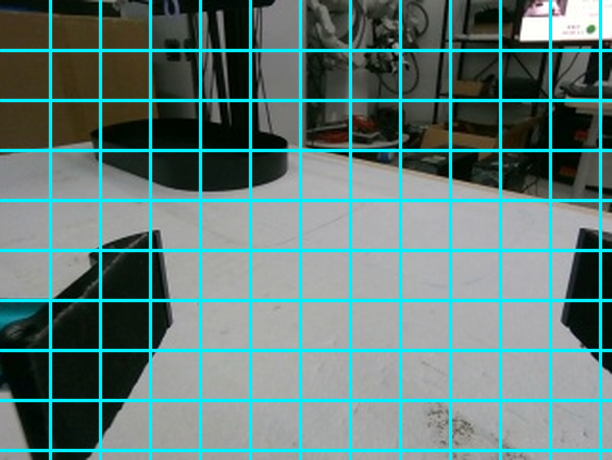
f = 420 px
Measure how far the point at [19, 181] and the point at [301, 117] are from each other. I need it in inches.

Around 92.3 inches

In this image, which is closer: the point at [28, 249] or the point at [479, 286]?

The point at [479, 286]

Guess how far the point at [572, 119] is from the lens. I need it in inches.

Around 93.4 inches

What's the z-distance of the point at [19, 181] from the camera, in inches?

Around 18.0 inches

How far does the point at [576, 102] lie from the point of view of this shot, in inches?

Around 45.5 inches

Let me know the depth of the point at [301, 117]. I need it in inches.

Around 105.7 inches

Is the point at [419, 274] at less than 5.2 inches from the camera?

No

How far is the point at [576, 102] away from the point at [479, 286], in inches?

Around 47.1 inches

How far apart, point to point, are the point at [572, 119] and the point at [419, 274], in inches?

Around 105.3 inches

